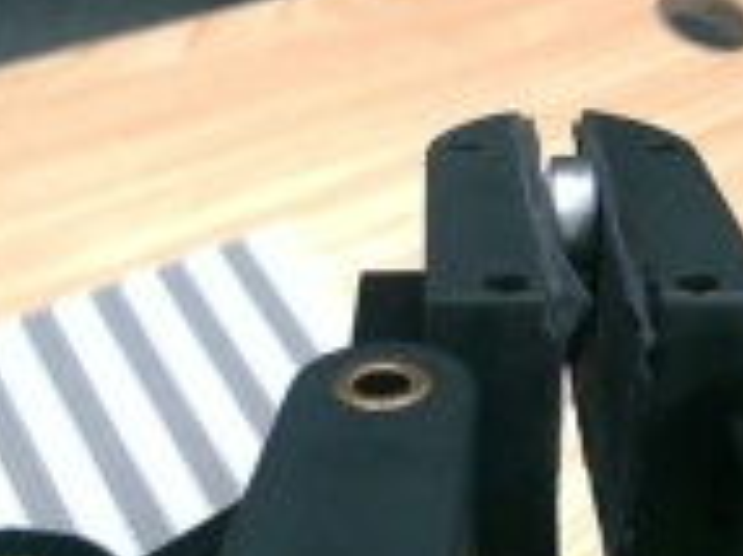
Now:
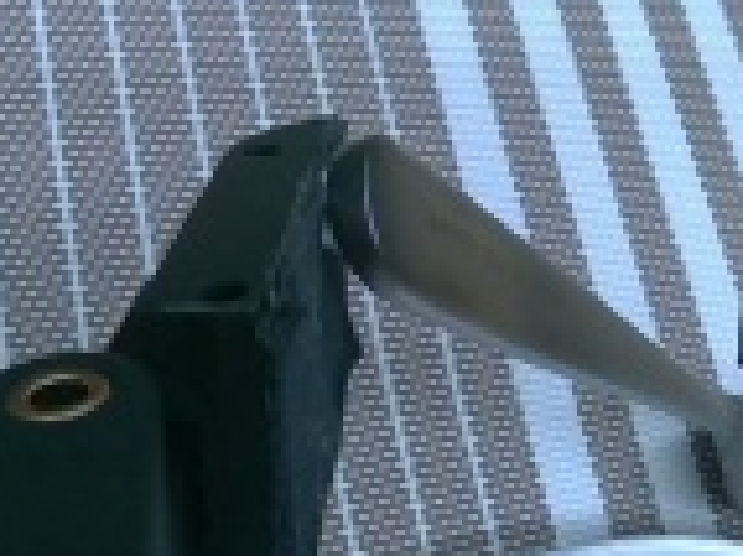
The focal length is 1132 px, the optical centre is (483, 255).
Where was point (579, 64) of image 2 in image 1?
[20, 495]
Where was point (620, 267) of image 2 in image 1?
out of view
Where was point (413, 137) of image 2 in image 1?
out of view
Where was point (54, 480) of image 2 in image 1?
on the gripper
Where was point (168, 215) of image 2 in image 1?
out of view
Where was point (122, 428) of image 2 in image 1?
on the gripper
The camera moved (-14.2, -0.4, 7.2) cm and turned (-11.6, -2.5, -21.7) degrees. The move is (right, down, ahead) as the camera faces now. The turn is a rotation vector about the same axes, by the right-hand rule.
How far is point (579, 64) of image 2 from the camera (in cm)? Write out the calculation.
Match in image 1: (20, 495)
Lens distortion: small
Without the rotation = (20, 495) rotated by (11.6, 2.5, 21.7) degrees = (67, 92)
Disparity in x = 67 − 579 = -512 px
Pixels from centre = 67 − 483 = -416 px
Depth = (focal length × move right − pixels from centre × move ahead) ÷ disparity = (1132 × (-14.2) − (-416) × 7.2) ÷ (-512) = (-16074.4 − (-2995.2)) ÷ (-512) = -13079.2 ÷ (-512) = 25.5 cm
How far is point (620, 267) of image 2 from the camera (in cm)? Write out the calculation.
Match in image 1: out of view, so can't triangulate
Depth by eye ≈ 23.7 cm
